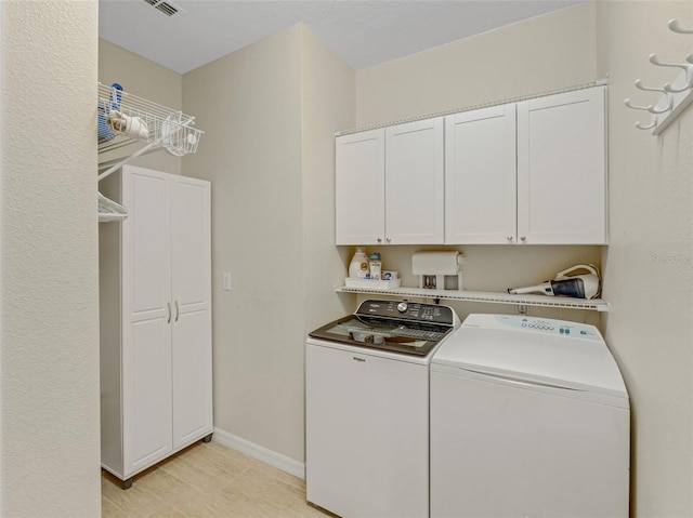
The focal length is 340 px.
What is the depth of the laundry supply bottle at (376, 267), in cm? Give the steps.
Edge pixels: (375, 252), (375, 279)
Physical size ≈ 18.8 cm
Size in the image = 279 - 252 = 27 px
Depth = focal length × physical size / size in the image = 340 × 18.8 / 27 = 236.7 cm
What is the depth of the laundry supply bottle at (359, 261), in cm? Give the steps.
Edge pixels: (358, 247), (358, 278)
Physical size ≈ 22.2 cm
Size in the image = 278 - 247 = 31 px
Depth = focal length × physical size / size in the image = 340 × 22.2 / 31 = 243.5 cm
